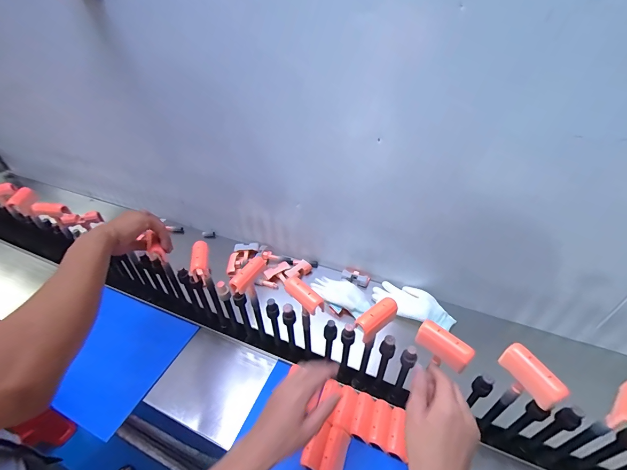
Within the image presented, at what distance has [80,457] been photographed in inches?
45.56

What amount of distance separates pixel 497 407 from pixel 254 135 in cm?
118.4

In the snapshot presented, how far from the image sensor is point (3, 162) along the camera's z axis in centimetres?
117.3

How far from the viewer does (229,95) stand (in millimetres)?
1084

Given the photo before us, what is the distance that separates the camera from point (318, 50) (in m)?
1.192

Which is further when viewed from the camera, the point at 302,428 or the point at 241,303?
the point at 241,303

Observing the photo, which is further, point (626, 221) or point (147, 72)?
point (147, 72)

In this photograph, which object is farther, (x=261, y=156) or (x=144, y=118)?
(x=261, y=156)

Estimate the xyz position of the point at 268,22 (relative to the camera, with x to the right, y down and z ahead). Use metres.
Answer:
(-0.148, -0.699, 0.993)

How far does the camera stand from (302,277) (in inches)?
35.48

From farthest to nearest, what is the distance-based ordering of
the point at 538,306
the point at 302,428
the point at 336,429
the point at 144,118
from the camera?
the point at 144,118 → the point at 538,306 → the point at 336,429 → the point at 302,428

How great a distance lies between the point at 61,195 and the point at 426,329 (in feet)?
4.974

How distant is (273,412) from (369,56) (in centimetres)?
136.3

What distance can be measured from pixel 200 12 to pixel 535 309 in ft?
3.708

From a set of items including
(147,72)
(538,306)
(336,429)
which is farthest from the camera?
(147,72)

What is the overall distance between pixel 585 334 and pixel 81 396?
1.120m

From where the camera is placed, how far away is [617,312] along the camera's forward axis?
24.89 inches

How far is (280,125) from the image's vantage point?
1.310m

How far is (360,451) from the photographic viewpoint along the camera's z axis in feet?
1.804

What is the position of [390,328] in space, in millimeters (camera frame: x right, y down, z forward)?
(198, 240, 779)

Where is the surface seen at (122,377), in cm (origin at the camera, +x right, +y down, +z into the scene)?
(-41.2, 30.8, 65.1)

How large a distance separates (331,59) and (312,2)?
24.1 cm

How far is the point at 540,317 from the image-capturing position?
2.362 ft
